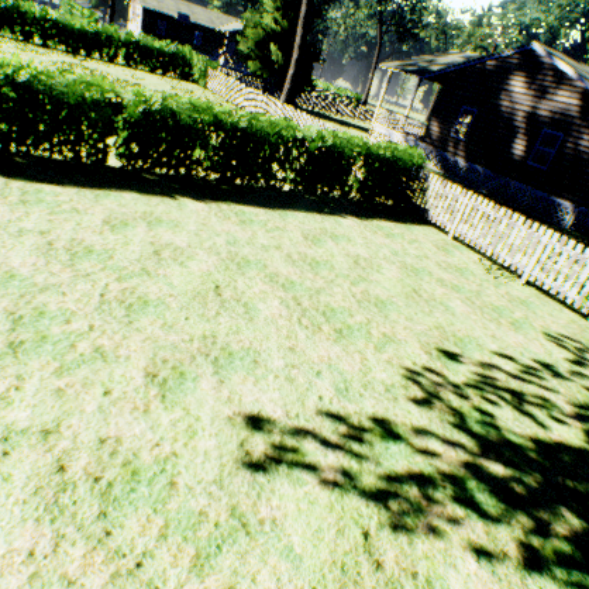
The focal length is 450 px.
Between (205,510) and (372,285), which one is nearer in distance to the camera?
(205,510)

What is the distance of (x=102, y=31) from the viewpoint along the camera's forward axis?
28.8 meters

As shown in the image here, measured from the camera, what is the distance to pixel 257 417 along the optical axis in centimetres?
457

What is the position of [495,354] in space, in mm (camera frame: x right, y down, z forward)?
(3194, 940, 7282)

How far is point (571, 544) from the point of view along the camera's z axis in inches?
169

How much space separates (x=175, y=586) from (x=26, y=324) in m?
3.20

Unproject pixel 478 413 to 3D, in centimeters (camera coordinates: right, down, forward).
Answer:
(229, 147, 572)

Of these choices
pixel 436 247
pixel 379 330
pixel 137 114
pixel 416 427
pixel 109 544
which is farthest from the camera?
pixel 436 247

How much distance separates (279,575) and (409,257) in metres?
8.18

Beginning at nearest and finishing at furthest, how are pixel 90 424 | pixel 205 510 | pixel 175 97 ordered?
1. pixel 205 510
2. pixel 90 424
3. pixel 175 97

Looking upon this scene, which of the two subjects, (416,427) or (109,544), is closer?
(109,544)

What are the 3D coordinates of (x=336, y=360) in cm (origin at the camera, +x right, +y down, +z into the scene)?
(54, 84, 588)

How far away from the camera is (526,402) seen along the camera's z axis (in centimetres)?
627

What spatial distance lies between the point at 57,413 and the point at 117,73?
27021mm

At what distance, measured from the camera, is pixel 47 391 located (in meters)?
4.12

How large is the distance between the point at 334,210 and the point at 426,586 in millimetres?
9795

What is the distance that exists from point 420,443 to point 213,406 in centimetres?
225

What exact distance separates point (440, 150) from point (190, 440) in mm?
24710

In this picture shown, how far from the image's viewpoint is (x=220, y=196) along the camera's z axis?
1058 cm

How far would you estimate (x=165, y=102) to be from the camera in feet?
31.5

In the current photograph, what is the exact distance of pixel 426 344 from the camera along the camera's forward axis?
693 centimetres

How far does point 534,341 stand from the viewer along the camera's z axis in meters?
8.14

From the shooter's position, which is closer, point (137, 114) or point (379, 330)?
point (379, 330)
